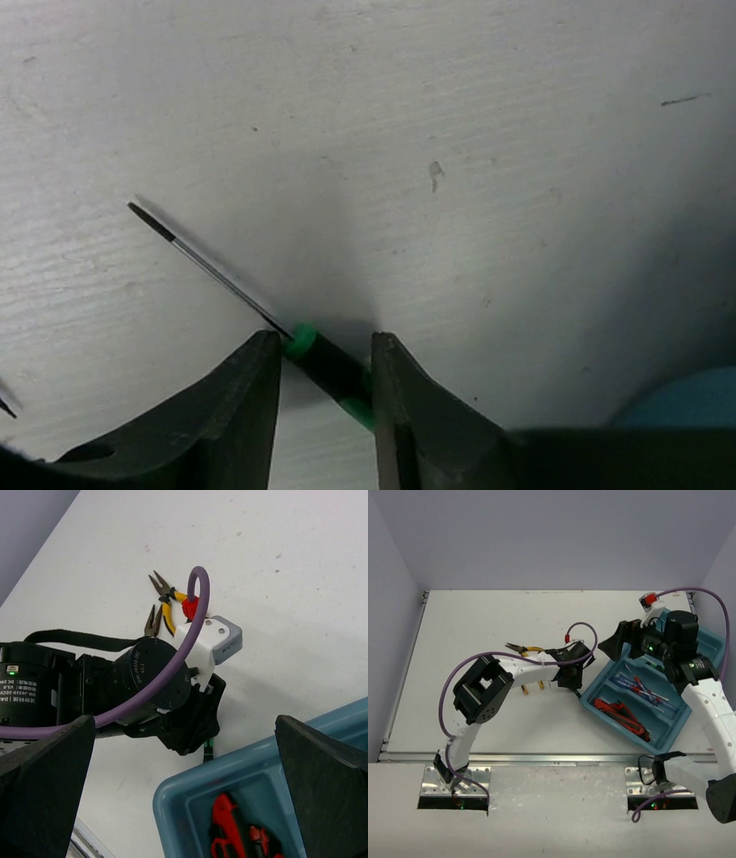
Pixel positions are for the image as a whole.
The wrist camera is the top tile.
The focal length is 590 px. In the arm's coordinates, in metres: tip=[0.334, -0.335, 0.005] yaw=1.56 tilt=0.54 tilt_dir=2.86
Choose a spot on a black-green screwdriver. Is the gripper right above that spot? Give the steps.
Black-green screwdriver: at (257, 305)
Going straight down, the gripper lands at: (323, 343)
Error right in the picture ≈ -0.016 m
Error up in the picture ≈ 0.012 m
Picture right, in the arm's axes = (cos(yaw), sin(yaw)) = (cos(1.56), sin(1.56)) = (0.011, 1.000)
Picture up, in the arm's axes = (-sin(yaw), cos(yaw)) = (-1.000, 0.011)
Move = error right × picture right + error up × picture up = -0.016 × (0.011, 1.000) + 0.012 × (-1.000, 0.011) = (-0.012, -0.016) m
New position = tip + move = (0.334, -0.335) + (-0.012, -0.016) = (0.322, -0.351) m
Length of the move = √((-0.012)² + (-0.016)²) = 0.02000 m
Lined up (within 0.02 m)? 0.02000 ≥ 0.02, so no
